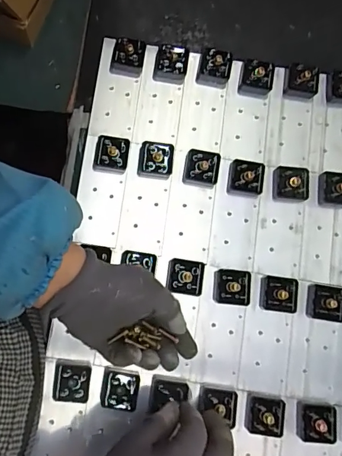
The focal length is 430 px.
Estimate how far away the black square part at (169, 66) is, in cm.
48.8
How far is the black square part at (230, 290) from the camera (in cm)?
44.7
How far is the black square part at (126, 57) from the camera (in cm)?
48.5
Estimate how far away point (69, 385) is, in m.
0.41
